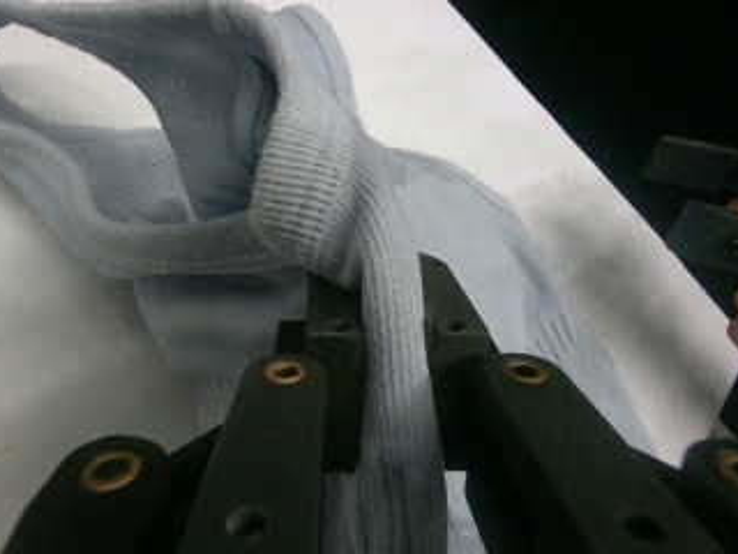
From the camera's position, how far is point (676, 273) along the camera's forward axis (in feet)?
1.317

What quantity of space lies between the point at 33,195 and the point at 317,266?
0.469 ft

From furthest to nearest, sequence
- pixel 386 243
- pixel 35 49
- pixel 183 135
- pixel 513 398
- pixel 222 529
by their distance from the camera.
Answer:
pixel 35 49 > pixel 183 135 > pixel 386 243 > pixel 513 398 > pixel 222 529

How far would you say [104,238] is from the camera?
5.78 inches

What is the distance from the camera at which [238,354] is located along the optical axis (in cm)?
16.2

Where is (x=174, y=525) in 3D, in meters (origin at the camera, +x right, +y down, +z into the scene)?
(-0.024, 0.030, 0.059)

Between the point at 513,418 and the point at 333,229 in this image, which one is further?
the point at 333,229

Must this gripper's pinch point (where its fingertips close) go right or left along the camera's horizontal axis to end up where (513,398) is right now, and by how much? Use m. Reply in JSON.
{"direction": "right", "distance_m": 0.019}

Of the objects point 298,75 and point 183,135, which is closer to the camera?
point 298,75

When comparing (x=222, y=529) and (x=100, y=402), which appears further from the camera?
(x=100, y=402)

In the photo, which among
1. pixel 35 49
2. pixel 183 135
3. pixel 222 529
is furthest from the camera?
pixel 35 49

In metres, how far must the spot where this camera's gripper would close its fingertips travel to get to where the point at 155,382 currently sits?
0.104

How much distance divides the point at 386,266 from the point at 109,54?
0.300ft

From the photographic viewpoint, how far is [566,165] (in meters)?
0.403

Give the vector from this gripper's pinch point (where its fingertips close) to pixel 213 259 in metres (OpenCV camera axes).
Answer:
(-0.039, -0.012, 0.009)

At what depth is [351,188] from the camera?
9.2 centimetres

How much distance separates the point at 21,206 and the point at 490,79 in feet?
1.157

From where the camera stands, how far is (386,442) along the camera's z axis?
0.258 feet

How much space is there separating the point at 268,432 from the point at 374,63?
1.086ft

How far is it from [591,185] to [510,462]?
38.8 cm

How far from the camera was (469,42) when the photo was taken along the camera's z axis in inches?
16.91

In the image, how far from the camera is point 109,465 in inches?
2.27

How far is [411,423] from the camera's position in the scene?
3.10 inches

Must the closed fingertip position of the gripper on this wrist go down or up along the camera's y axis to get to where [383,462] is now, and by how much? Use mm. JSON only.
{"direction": "down", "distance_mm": 21}

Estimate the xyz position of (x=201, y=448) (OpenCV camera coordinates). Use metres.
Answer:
(-0.023, 0.024, 0.068)

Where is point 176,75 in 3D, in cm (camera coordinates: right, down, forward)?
(-4.7, -4.9, 11.9)
